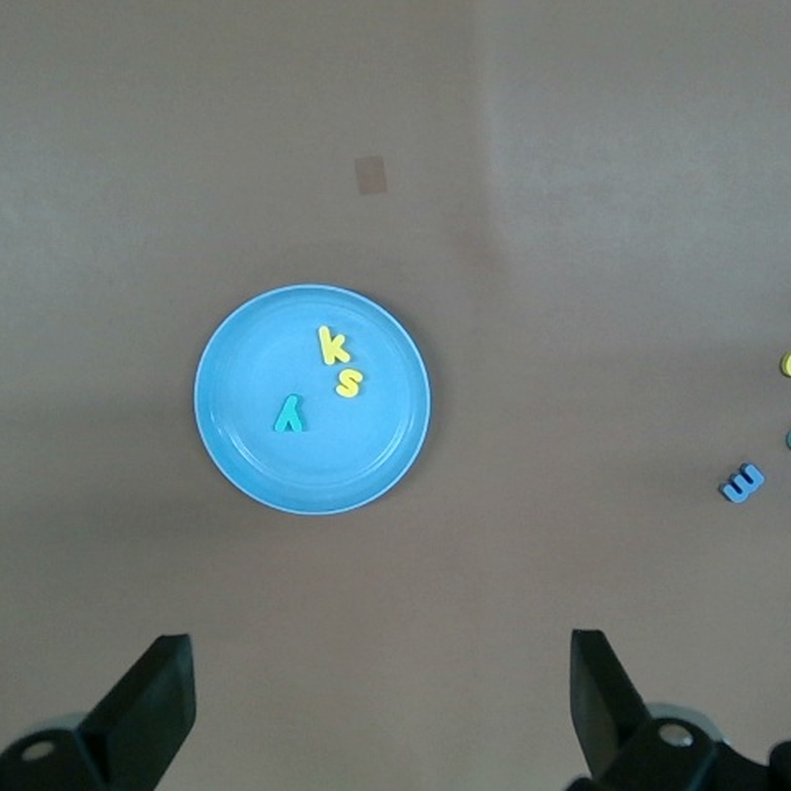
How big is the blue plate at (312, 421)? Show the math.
Real span: about 19.7 cm
Edges: (195, 399), (429, 399)
Span in pixels = 429 - 195 = 234 px
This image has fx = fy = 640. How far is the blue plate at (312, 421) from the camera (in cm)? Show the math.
Depth = focal length * real span / span in pixels = 640 * 19.7 / 234 = 53.9 cm
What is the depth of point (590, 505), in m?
0.598
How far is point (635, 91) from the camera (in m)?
0.532
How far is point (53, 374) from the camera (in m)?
0.546
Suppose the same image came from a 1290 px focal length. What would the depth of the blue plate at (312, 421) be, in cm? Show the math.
Depth = focal length * real span / span in pixels = 1290 * 19.7 / 234 = 108.6 cm
